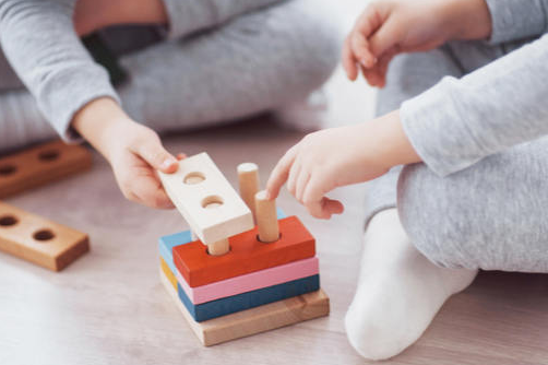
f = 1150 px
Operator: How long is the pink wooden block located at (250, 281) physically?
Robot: 107mm.
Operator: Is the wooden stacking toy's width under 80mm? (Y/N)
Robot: N.
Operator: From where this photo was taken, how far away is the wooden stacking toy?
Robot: 900mm.
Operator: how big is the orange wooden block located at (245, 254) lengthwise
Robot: 109mm.
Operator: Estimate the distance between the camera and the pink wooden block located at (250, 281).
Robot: 911mm.
